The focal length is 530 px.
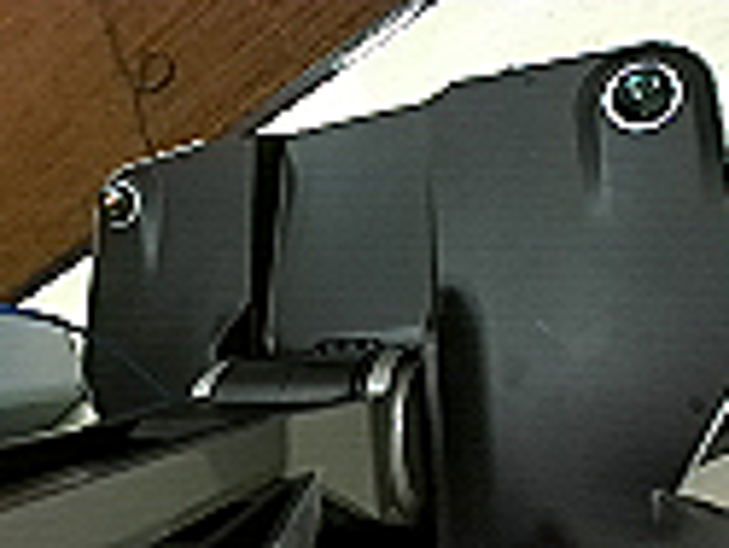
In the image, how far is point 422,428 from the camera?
360 mm

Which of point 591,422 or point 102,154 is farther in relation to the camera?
point 102,154

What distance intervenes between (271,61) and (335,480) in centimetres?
78.6

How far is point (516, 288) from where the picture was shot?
0.402 m

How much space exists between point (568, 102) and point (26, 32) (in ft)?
3.927

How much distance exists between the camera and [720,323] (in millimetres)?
343

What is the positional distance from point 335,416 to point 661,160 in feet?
0.980

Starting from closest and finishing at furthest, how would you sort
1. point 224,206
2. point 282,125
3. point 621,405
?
point 621,405, point 224,206, point 282,125

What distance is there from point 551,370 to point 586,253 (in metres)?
0.092

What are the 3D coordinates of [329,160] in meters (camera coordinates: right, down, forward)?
(-0.037, -0.124, 0.580)

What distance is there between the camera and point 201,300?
56.2 cm

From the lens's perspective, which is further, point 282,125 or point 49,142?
point 49,142

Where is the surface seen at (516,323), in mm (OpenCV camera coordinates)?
(116, 38, 395)

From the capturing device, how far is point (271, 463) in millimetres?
242

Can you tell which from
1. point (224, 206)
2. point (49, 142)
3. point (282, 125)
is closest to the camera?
point (224, 206)

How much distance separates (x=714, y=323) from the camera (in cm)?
34.5

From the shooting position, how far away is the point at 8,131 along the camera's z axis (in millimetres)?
1160

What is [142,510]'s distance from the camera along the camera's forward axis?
186mm

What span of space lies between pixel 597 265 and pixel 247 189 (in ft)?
1.177

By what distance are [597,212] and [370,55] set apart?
1.800 feet

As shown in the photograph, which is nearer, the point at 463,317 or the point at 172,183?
the point at 463,317

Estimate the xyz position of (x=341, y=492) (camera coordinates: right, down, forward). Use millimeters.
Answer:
(-13, 122, 296)

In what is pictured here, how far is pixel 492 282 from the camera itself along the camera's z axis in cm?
40.8
